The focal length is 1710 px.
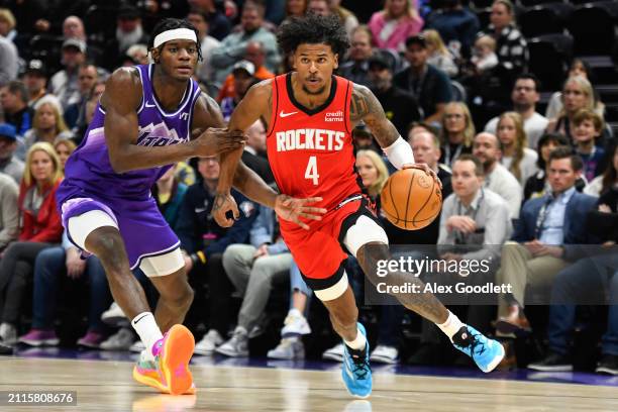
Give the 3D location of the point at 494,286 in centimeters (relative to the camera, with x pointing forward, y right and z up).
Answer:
(1216, 131, -57)

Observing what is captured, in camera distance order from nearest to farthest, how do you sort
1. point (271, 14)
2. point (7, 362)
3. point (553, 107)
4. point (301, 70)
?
point (301, 70)
point (7, 362)
point (553, 107)
point (271, 14)

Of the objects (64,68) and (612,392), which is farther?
(64,68)

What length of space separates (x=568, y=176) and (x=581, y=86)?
2154 mm

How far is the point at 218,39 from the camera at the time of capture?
20740 mm

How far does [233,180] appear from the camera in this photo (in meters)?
9.57

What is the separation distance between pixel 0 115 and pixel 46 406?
34.0ft

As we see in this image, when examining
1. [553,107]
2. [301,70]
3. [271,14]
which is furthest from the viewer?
[271,14]

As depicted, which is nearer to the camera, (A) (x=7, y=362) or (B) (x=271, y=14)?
(A) (x=7, y=362)

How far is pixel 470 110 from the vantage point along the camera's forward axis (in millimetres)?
17385

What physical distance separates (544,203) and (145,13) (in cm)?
1004

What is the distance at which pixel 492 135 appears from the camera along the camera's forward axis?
46.1ft

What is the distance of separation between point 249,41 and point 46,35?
15.2 ft

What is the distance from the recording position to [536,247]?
1241 centimetres

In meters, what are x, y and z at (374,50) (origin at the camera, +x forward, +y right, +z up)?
(17.75, 0.67, 1.61)

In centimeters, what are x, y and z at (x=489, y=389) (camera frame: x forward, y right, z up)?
(1024, 108, -110)

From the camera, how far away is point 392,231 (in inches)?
521

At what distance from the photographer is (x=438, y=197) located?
350 inches

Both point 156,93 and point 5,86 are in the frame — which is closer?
point 156,93

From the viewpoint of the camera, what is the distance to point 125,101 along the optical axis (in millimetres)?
9161

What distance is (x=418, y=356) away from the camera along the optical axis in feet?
41.8

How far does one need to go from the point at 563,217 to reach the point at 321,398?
3.92 meters

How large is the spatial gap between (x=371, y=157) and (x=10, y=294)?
3.35m
